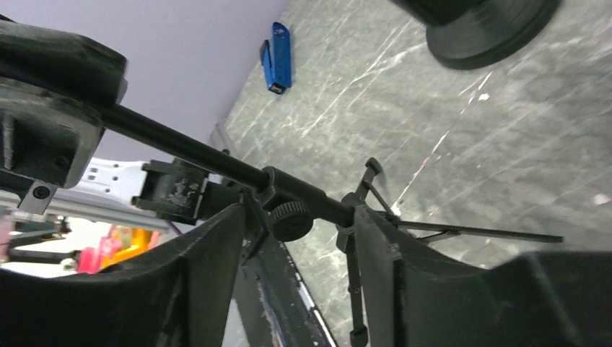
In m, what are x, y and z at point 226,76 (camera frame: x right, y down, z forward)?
(-0.185, -0.209, 0.683)

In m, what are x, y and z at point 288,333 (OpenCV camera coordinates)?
(-0.026, 0.178, 0.344)

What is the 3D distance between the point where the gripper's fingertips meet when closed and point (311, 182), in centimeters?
25.3

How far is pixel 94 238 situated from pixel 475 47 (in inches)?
57.75

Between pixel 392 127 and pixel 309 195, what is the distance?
0.192 m

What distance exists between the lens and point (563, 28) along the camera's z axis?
0.229m

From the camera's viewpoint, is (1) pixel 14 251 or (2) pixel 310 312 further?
(1) pixel 14 251

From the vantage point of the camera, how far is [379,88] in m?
0.358

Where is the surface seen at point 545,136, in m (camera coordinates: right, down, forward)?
(0.163, -0.025, 0.216)

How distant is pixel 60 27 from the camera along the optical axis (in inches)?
20.75

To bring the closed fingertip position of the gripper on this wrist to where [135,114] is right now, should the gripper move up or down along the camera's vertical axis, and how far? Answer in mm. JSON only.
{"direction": "up", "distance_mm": 40}

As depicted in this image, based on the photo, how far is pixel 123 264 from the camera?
0.259ft

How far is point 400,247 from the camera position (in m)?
0.090

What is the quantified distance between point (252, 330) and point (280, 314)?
0.193 ft

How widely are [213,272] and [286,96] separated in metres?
0.451

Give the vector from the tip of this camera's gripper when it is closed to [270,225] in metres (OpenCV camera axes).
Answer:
(-0.014, 0.007, 0.000)

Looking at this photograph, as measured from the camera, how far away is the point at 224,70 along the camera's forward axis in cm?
67.5

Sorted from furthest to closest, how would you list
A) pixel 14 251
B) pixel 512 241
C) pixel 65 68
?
pixel 14 251, pixel 512 241, pixel 65 68

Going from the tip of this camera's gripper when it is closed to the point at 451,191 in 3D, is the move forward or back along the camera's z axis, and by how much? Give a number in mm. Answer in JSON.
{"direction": "forward", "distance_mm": 107}

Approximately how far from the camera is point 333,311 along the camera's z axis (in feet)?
1.017

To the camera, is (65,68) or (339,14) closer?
(65,68)

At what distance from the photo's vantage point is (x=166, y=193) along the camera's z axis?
0.409 metres

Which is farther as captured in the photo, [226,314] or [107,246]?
[107,246]

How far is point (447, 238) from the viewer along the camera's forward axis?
0.808 feet

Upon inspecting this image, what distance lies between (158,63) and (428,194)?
58.1cm

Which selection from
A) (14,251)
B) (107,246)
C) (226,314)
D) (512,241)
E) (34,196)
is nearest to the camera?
(226,314)

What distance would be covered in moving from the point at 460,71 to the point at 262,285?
0.334 m
